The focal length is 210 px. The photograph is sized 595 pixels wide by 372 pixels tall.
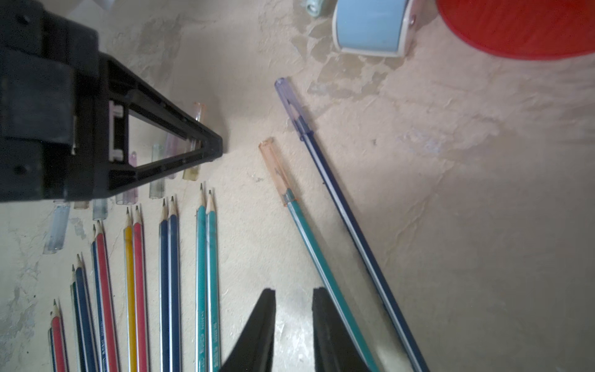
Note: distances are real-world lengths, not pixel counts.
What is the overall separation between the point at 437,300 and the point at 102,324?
268mm

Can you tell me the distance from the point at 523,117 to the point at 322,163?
0.344ft

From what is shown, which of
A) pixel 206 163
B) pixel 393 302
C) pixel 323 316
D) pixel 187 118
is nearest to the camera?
pixel 323 316

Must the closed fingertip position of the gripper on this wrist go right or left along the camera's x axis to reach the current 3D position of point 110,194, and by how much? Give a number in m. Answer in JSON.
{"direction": "left", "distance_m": 0.095}

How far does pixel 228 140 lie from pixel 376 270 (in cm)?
14.0

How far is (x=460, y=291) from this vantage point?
105 millimetres

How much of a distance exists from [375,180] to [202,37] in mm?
208

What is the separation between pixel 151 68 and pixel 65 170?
18.4 centimetres

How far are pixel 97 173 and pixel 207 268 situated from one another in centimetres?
9.1

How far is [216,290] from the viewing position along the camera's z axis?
156 millimetres

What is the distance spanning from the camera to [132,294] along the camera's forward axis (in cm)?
18.3

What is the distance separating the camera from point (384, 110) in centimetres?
13.1

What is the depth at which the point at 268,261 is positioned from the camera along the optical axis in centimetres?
14.6

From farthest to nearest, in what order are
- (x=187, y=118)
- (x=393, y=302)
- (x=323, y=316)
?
(x=187, y=118) → (x=393, y=302) → (x=323, y=316)

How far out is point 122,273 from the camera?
0.199 metres

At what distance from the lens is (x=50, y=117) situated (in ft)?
0.281

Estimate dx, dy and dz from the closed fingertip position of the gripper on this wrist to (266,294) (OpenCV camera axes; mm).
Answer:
(-12, -7, -6)

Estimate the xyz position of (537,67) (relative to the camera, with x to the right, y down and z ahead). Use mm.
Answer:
(125, -56, 107)

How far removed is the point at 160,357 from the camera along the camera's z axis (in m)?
0.168

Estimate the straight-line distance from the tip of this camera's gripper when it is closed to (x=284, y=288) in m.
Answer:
0.046

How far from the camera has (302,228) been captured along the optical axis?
0.435 feet

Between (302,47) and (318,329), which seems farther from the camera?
(302,47)

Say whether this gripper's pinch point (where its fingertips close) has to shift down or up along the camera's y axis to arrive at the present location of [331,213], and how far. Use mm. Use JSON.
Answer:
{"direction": "up", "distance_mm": 33}

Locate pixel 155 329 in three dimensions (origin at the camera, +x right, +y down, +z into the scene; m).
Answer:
(-0.115, 0.113, 0.174)

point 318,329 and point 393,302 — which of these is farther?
point 393,302

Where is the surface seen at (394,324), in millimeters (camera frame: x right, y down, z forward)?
(52, 68, 109)
